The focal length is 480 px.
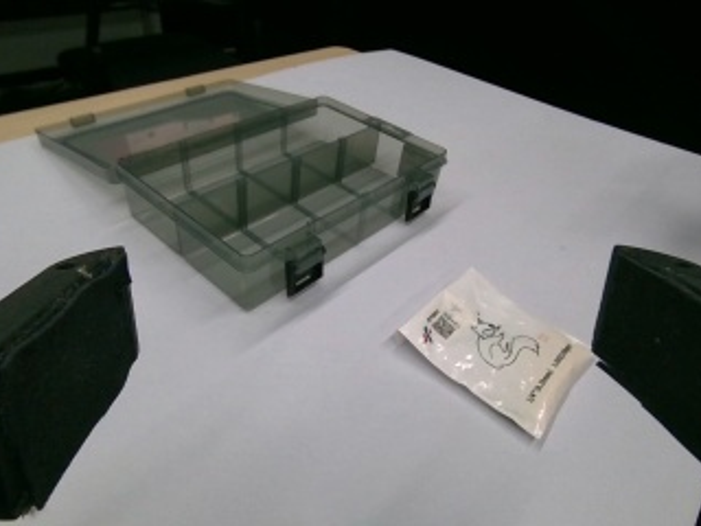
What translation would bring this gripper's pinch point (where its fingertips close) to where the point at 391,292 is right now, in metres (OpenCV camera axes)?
(0.018, 0.016, 0.181)

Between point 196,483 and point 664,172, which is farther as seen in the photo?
point 664,172

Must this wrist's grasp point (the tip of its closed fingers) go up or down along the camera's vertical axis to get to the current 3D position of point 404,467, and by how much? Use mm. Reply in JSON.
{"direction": "down", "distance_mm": 87}

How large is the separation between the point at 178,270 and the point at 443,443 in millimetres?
178

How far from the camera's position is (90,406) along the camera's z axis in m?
0.072

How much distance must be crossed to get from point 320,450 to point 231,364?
6.3cm

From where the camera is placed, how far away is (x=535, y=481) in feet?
0.693

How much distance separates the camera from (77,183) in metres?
0.340

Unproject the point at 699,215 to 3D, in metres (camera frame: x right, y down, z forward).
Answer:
(0.302, -0.041, 0.418)

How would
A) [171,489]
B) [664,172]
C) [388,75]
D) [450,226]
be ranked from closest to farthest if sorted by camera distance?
[171,489] < [450,226] < [664,172] < [388,75]

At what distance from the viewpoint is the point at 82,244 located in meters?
0.291

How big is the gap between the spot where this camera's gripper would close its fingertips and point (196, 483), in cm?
13.6

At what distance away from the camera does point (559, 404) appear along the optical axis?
24.2cm

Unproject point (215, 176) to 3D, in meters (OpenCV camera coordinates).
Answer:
(-0.104, -0.067, 0.363)

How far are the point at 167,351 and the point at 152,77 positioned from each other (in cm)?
90.3

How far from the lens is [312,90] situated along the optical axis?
529mm

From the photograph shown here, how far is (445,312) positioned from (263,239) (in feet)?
0.415

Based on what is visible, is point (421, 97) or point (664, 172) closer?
point (664, 172)

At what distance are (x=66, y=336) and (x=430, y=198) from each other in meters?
0.314

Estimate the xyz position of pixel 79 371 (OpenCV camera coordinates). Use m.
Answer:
(-0.040, 0.016, 0.069)

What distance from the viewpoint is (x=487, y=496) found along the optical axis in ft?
0.666

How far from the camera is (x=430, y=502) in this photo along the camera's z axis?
0.197 m

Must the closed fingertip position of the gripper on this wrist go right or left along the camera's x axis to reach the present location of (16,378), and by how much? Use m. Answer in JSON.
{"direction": "left", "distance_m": 0.046}

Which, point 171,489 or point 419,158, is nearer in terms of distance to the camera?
point 171,489

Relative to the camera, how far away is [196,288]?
275 millimetres

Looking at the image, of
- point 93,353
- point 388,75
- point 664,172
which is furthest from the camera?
point 388,75

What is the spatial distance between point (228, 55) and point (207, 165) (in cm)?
90.3
